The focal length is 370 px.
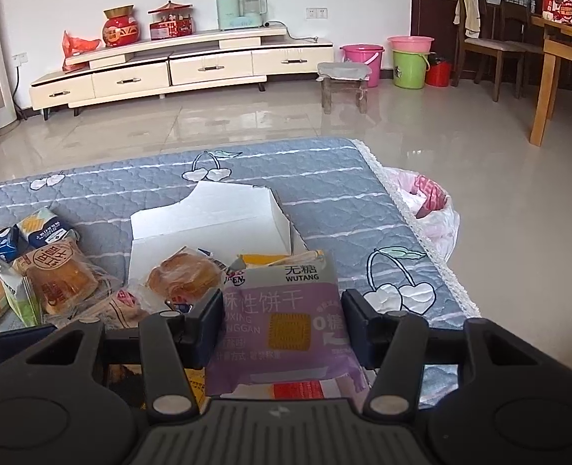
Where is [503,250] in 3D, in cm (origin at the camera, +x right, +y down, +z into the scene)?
(73.4, 7.4, 109.5)

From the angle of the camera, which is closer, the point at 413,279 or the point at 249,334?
the point at 249,334

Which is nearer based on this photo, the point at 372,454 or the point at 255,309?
the point at 372,454

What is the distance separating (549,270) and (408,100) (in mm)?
1640

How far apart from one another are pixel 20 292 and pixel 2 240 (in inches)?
5.76

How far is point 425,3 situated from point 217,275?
2.992 meters

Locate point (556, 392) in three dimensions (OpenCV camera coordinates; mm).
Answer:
(50, 31, 51)

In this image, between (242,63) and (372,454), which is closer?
(372,454)

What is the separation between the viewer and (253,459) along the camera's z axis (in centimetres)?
4.8

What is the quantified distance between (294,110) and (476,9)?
1758mm

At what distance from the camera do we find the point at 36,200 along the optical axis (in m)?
0.470

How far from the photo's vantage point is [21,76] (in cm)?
228.8

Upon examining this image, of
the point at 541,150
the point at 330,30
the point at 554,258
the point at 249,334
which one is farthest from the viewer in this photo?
the point at 330,30

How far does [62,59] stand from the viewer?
229.5 cm

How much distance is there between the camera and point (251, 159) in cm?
53.0

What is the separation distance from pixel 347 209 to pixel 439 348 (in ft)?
1.139

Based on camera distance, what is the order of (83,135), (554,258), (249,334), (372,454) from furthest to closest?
(83,135)
(554,258)
(249,334)
(372,454)

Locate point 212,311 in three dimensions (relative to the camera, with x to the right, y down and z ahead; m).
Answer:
(-0.023, 0.025, 0.112)

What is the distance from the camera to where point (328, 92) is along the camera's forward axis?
1.965 m

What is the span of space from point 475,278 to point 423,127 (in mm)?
1187

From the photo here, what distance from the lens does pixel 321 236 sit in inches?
15.27

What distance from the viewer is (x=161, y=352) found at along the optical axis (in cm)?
7.6

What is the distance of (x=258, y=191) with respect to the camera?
0.399m
